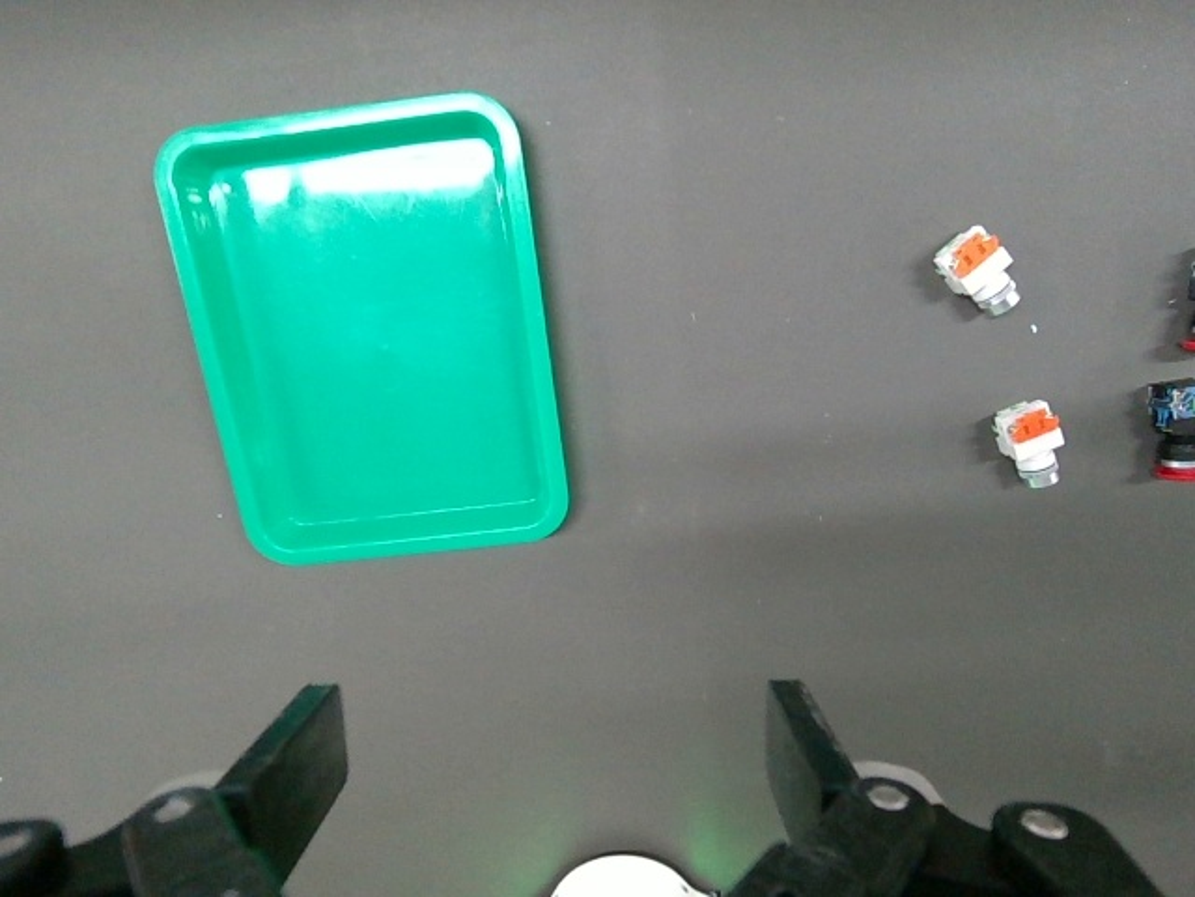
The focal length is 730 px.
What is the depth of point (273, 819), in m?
0.120
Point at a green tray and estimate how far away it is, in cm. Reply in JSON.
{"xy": [355, 243], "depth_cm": 54.7}
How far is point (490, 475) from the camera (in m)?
0.591
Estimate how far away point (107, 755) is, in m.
0.676
